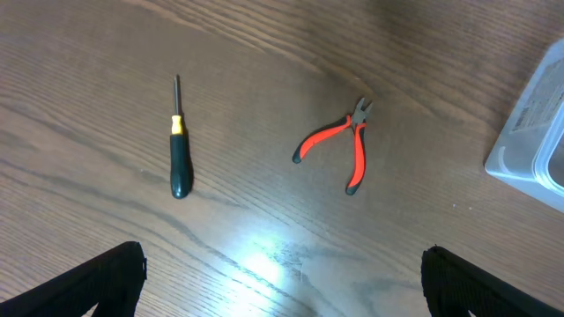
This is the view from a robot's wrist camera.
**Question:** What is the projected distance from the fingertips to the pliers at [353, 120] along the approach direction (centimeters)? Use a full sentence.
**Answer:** The approach-axis offset between the TCP and the pliers at [353, 120] is 24.5 cm.

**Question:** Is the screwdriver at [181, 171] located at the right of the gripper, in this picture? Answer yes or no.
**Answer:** no

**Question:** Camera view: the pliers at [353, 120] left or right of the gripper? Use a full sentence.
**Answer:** For alignment with the pliers at [353, 120], the direction of travel is right.

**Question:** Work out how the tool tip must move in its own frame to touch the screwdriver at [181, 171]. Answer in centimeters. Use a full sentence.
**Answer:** Go 12.1 cm to the left, 8.9 cm down and 22.5 cm forward.

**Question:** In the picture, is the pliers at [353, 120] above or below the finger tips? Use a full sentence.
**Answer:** In the picture, the pliers at [353, 120] is above the finger tips.

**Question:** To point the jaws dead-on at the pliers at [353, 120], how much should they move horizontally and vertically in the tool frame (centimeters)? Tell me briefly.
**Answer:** You'd move 8.0 cm to the right and 3.3 cm down.

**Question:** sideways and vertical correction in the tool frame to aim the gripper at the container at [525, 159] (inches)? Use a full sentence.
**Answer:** The gripper should go 8.3 in to the right and 1.5 in down.

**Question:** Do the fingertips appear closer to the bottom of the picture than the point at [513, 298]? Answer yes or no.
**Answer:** No.

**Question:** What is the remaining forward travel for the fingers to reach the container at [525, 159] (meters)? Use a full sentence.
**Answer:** Counting only the direction the gripper points, the container at [525, 159] is ahead of the jaw tips by 0.151 m.

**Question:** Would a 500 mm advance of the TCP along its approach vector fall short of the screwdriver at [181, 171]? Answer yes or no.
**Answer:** no

